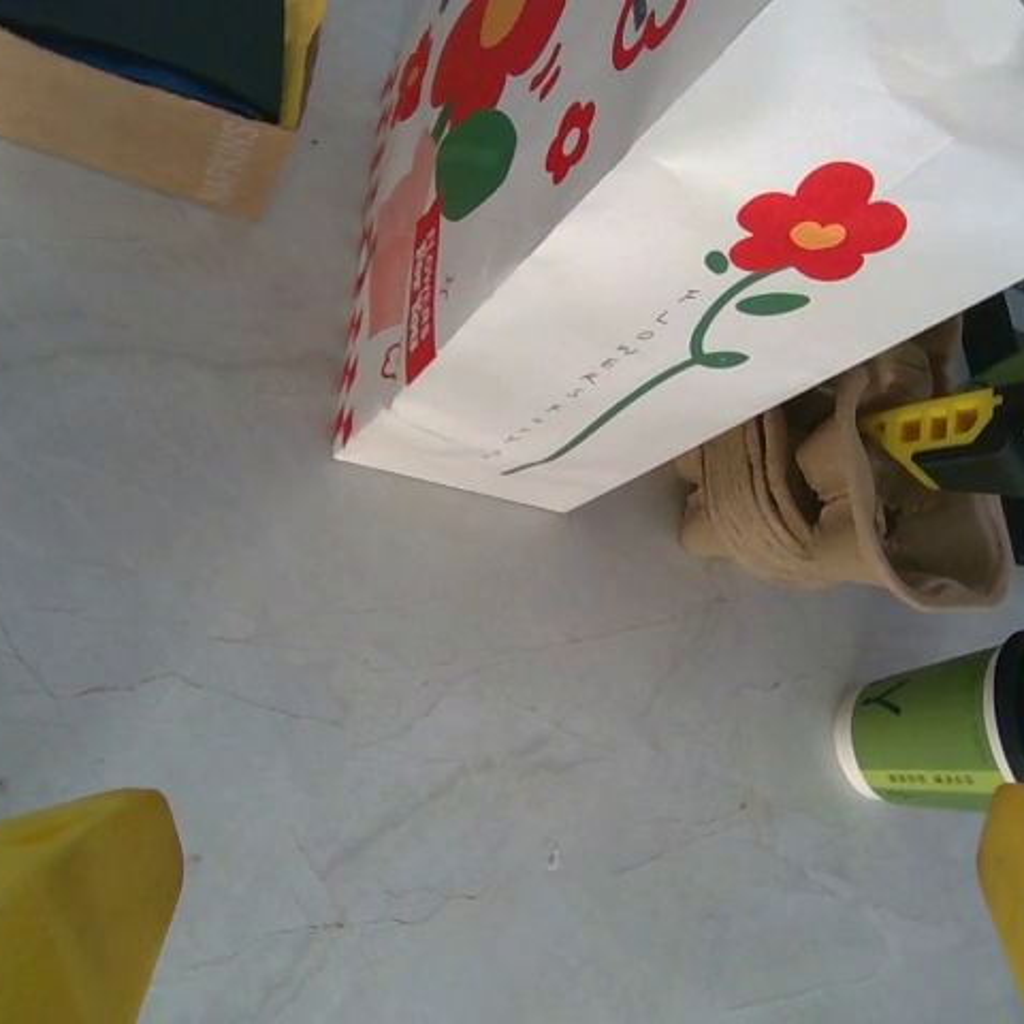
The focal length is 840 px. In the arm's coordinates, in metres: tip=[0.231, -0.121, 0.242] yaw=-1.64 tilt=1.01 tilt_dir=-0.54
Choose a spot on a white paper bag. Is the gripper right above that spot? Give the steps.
White paper bag: at (651, 214)
Where the gripper would land: (160, 860)
Error right in the picture ~ 0.049 m
Error up in the picture ~ 0.140 m
Picture right, in the arm's axes = (cos(yaw), sin(yaw)) = (cos(-1.64), sin(-1.64)) = (-0.069, -0.998)
Picture up, in the arm's axes = (-sin(yaw), cos(yaw)) = (0.998, -0.069)
Move = error right * picture right + error up * picture up = 0.049 * (-0.069, -0.998) + 0.140 * (0.998, -0.069) = (0.136, -0.059) m
Target = tip + move = (0.231, -0.121) + (0.136, -0.059) = (0.367, -0.180) m
Length of the move = sqrt(0.136**2 + (-0.059)**2) = 0.148 m
Lined up (within 0.02 m)? 0.148 >= 0.02, so no
